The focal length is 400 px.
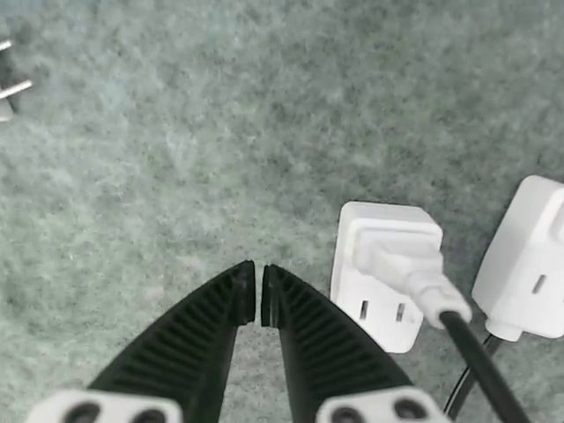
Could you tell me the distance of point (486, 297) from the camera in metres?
0.139

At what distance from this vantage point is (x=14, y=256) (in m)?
0.151

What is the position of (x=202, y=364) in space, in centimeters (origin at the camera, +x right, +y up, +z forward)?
(-1.6, -3.4, 8.7)

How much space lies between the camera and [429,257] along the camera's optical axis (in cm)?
10.8

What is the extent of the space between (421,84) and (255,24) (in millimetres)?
56

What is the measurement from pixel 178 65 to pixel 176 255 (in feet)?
0.218

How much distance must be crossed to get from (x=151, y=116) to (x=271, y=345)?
9.7 cm

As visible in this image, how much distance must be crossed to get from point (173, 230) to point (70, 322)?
57mm

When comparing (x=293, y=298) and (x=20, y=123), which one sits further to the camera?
(x=20, y=123)

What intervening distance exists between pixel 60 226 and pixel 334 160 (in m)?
0.102

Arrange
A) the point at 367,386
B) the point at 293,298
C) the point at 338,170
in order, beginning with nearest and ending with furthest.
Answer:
the point at 367,386, the point at 293,298, the point at 338,170

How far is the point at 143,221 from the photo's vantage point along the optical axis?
0.145 meters

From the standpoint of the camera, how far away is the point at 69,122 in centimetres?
13.7

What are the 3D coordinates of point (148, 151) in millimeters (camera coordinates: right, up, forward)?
(-45, 20, 138)

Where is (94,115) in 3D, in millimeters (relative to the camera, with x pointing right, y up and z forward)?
(-62, 31, 136)

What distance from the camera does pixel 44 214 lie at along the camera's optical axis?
14.6 centimetres

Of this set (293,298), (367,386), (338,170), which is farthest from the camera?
(338,170)

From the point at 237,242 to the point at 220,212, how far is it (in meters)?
0.013

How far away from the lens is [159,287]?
15.2cm

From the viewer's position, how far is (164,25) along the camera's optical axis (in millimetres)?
127

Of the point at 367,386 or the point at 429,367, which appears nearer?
the point at 367,386

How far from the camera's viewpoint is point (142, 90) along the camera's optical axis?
0.437 feet
